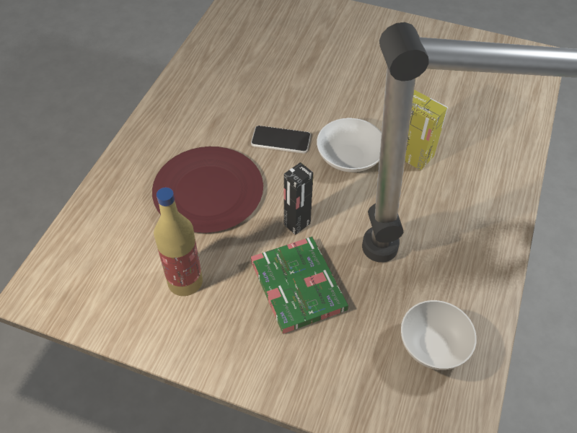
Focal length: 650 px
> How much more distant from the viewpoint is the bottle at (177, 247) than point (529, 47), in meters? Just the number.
0.18
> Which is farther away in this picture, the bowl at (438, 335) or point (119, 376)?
point (119, 376)
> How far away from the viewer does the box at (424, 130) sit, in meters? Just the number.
1.50
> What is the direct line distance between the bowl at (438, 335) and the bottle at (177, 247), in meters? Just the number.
0.56
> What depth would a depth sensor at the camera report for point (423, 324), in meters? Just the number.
1.34
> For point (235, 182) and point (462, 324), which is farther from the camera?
point (235, 182)
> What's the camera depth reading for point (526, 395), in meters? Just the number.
1.97
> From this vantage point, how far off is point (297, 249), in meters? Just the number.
1.43
